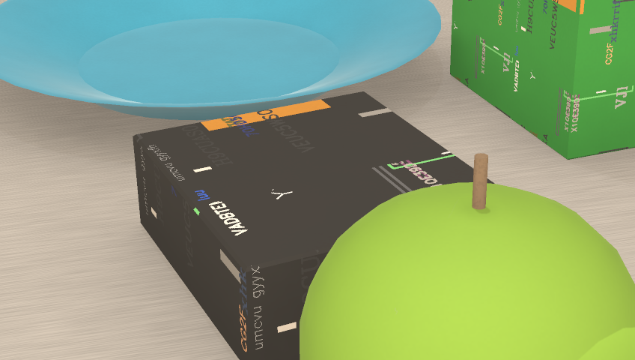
Input: Estimate the distance from the camera to the plate at <207, 50>. Reply in plain English.
Output: The z-distance from the camera to the plate at <207, 50> is 46.7 cm.
Input: Estimate the distance from the camera to pixel <267, 104>. Reply in plain English.
Output: The z-distance from the camera to pixel <267, 104> is 40.3 cm.
Input: Estimate the distance from the camera to pixel <323, 152>. Reply in plain English.
Output: The z-distance from the camera to pixel <323, 152> is 31.3 cm.
Input: Estimate the distance from the camera to pixel <198, 156>. Reply in plain English.
Output: The z-distance from the camera to pixel <198, 156> is 31.2 cm.
Input: Estimate the distance from the camera to pixel <330, 169>. Reply in plain English.
Output: The z-distance from the camera to pixel <330, 169> is 30.3 cm.
